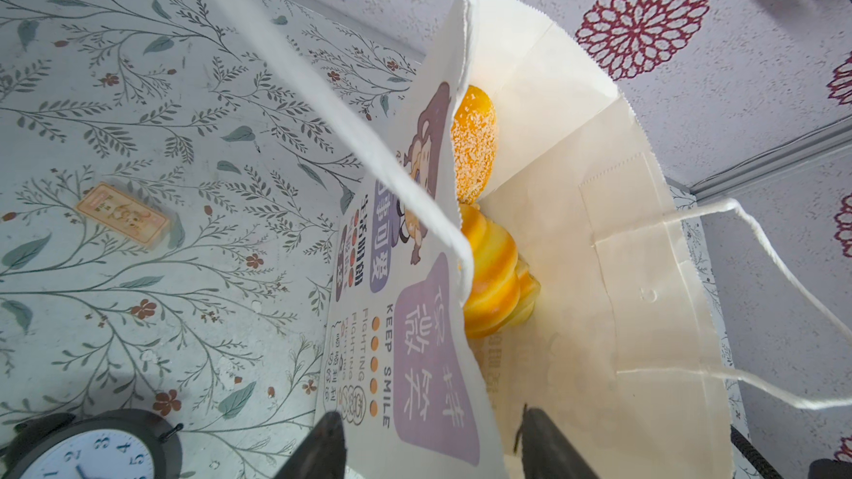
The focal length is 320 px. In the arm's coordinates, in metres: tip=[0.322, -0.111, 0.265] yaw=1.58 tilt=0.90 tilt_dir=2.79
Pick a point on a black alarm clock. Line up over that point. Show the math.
Black alarm clock: at (75, 478)
Spot straight below the gripper: (336, 396)
Error right in the image ≈ -0.157 m
Error up in the image ≈ -0.047 m
Image right, in the arm's axes = (cos(yaw), sin(yaw)) = (cos(1.58), sin(1.58)) = (-0.009, 1.000)
Image up, in the arm's axes = (-sin(yaw), cos(yaw)) = (-1.000, -0.009)
Move = error right × image right + error up × image up = -0.157 × (-0.009, 1.000) + (-0.047) × (-1.000, -0.009) = (0.048, -0.157) m
New position = tip + move = (0.322, -0.111) + (0.048, -0.157) = (0.370, -0.268) m
Length of the move = √(0.048² + (-0.157)²) = 0.164 m
Lined up already (within 0.02 m)? 0.164 ≥ 0.02, so no
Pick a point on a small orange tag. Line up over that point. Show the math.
Small orange tag: at (124, 214)
Spot straight below the gripper: (336, 396)
Error right in the image ≈ -0.182 m
Error up in the image ≈ 0.136 m
Image right, in the arm's axes = (cos(yaw), sin(yaw)) = (cos(1.58), sin(1.58)) = (-0.009, 1.000)
Image up, in the arm's axes = (-sin(yaw), cos(yaw)) = (-1.000, -0.009)
Move = error right × image right + error up × image up = -0.182 × (-0.009, 1.000) + 0.136 × (-1.000, -0.009) = (-0.134, -0.183) m
New position = tip + move = (0.322, -0.111) + (-0.134, -0.183) = (0.188, -0.294) m
Length of the move = √((-0.134)² + (-0.183)²) = 0.227 m
Lined up already (within 0.02 m)? 0.227 ≥ 0.02, so no
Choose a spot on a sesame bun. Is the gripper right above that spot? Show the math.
Sesame bun: at (472, 140)
Spot straight below the gripper: (336, 396)
Error right in the image ≈ 0.048 m
Error up in the image ≈ 0.142 m
Image right, in the arm's axes = (cos(yaw), sin(yaw)) = (cos(1.58), sin(1.58)) = (-0.009, 1.000)
Image up, in the arm's axes = (-sin(yaw), cos(yaw)) = (-1.000, -0.009)
Move = error right × image right + error up × image up = 0.048 × (-0.009, 1.000) + 0.142 × (-1.000, -0.009) = (-0.142, 0.047) m
New position = tip + move = (0.322, -0.111) + (-0.142, 0.047) = (0.180, -0.064) m
Length of the move = √((-0.142)² + 0.047²) = 0.150 m
Lined up (within 0.02 m)? 0.150 ≥ 0.02, so no
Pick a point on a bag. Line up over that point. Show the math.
Bag: at (553, 131)
Spot straight below the gripper: (336, 396)
Error right in the image ≈ 0.103 m
Error up in the image ≈ 0.156 m
Image right, in the arm's axes = (cos(yaw), sin(yaw)) = (cos(1.58), sin(1.58)) = (-0.009, 1.000)
Image up, in the arm's axes = (-sin(yaw), cos(yaw)) = (-1.000, -0.009)
Move = error right × image right + error up × image up = 0.103 × (-0.009, 1.000) + 0.156 × (-1.000, -0.009) = (-0.157, 0.102) m
New position = tip + move = (0.322, -0.111) + (-0.157, 0.102) = (0.165, -0.009) m
Length of the move = √((-0.157)² + 0.102²) = 0.187 m
Lined up already (within 0.02 m)? 0.187 ≥ 0.02, so no
